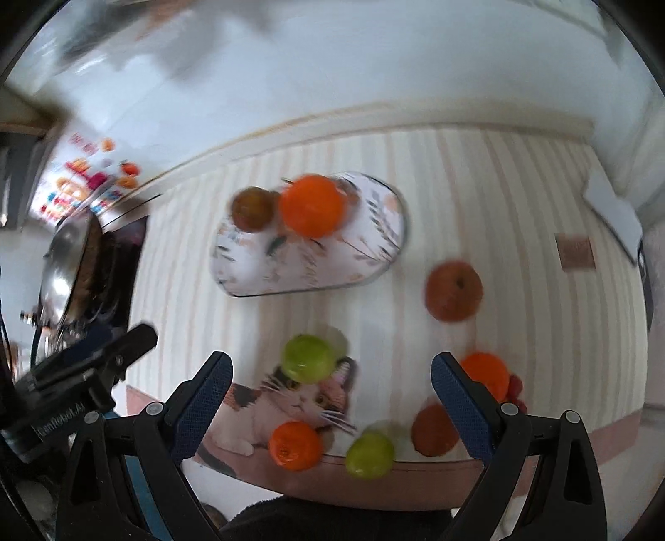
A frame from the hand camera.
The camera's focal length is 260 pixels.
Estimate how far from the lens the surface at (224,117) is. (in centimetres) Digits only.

34.8

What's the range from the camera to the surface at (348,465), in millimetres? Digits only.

214

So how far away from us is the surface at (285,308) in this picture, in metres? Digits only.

0.331

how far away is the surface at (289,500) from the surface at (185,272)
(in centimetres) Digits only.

40.7

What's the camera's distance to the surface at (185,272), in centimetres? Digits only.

41.0

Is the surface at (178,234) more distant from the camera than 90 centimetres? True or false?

False.

